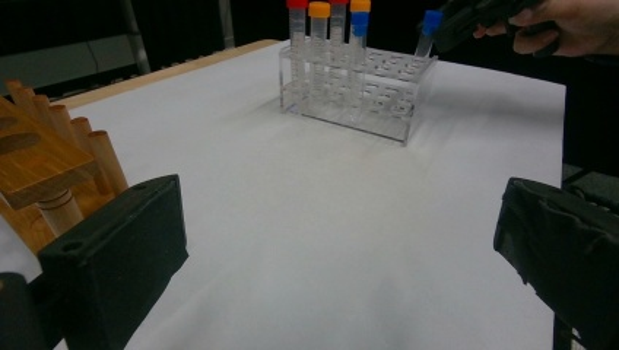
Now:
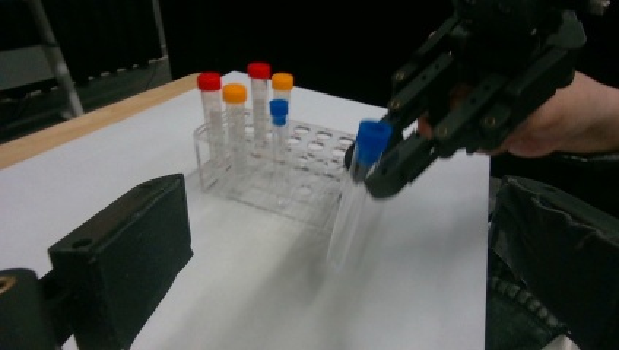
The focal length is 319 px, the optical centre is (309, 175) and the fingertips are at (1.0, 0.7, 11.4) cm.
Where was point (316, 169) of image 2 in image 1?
[390, 77]
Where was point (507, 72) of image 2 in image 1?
out of view
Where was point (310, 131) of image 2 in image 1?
[383, 55]
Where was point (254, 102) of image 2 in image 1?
[334, 20]
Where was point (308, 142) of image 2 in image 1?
[383, 60]
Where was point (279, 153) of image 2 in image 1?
[356, 64]
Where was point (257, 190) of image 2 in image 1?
[333, 105]
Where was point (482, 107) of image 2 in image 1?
out of view
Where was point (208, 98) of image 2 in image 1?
[294, 14]
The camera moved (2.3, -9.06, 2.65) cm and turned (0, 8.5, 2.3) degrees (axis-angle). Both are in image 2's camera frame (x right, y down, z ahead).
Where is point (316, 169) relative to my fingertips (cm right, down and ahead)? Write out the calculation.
In image 1: (390, 77)
Lens distortion: small
With the camera's turn undone = (390, 77) rotated by (0, -8.5, -2.3) degrees = (337, 77)
Disparity in y = 77 - 169 = -92 px
Pixels from centre = 77 - 175 = -98 px
Depth = (focal length * move down - pixels from centre * move ahead) / disparity = (319 * (-9.06) - (-98) * 2.65) / (-92) = (-2890.14 - (-259.7)) / (-92) = -2630.44 / (-92) = 28.6 cm
Right of the camera = (x - centre x) * depth / focal length = (316 - 309) * 28.6 / 319 = 0.6 cm
Down from the camera = (y - centre y) * depth / focal length = (169 - 175) * 28.6 / 319 = -0.5 cm
Offset = (right, down, depth) - fingertips = (0.6, -0.5, 28.6) - (1.0, 0.7, 11.4) = (-0.4, -1.2, 17.2) cm
Is that point where the fingertips would close? no
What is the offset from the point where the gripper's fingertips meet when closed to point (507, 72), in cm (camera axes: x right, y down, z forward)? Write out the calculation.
In image 1: out of view, so can't triangulate
Estimated depth ~ 16.5 cm
Right of the camera ~ 10.4 cm
Down from the camera ~ -5.4 cm
Offset = (right, down, depth) - fingertips = (10.4, -5.4, 16.5) - (1.0, 0.7, 11.4) = (9.4, -6.1, 5.1) cm
Is that point where the fingertips would close? no
